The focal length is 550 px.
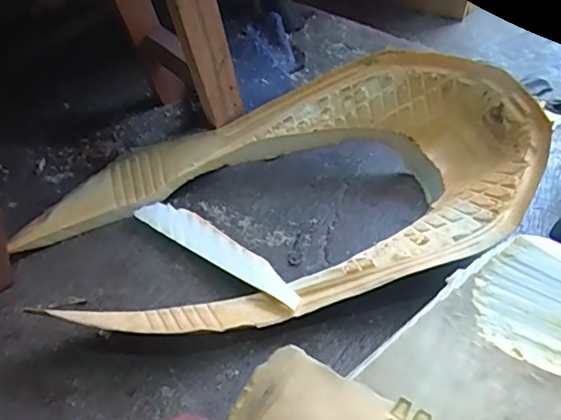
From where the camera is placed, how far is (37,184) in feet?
2.706

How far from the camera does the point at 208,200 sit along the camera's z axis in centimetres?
80.6

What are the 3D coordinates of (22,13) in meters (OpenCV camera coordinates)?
(-0.466, -0.355, 0.987)

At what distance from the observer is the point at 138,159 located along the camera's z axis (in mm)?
781

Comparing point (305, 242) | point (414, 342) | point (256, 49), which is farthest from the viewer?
point (256, 49)

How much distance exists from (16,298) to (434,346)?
506mm

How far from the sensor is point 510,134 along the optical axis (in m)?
0.745

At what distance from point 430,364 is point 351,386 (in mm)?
113

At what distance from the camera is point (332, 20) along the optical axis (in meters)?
1.142

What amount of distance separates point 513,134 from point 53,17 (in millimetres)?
885

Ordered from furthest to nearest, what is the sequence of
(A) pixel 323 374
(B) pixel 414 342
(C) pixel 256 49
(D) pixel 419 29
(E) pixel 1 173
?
1. (D) pixel 419 29
2. (C) pixel 256 49
3. (E) pixel 1 173
4. (B) pixel 414 342
5. (A) pixel 323 374

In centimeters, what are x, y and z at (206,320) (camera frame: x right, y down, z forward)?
(-8.5, 12.7, 63.4)

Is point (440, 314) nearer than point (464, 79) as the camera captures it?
Yes

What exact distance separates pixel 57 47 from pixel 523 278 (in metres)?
1.025

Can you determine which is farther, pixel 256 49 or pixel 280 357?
pixel 256 49

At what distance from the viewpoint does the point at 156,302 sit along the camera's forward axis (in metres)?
0.685

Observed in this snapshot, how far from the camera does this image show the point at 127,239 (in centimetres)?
74.7

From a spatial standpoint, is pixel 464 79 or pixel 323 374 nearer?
pixel 323 374

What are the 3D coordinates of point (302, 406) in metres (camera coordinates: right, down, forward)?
(0.016, 0.139, 0.389)

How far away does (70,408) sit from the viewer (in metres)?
0.592

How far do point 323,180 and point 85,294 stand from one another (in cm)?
37.7

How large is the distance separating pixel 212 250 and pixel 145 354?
16.3cm

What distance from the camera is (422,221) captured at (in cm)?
71.1
